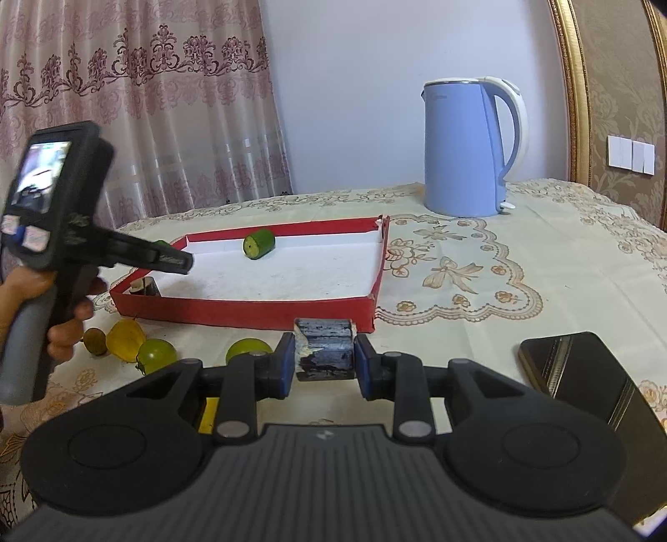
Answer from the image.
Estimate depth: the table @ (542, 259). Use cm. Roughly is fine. About 31 cm from the camera.
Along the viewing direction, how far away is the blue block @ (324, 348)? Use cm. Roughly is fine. Around 12 cm.
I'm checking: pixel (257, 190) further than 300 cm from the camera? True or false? False.
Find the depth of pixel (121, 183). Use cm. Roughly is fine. About 93 cm.
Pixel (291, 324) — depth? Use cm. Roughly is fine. It's about 26 cm away.
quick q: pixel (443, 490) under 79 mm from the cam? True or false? True.
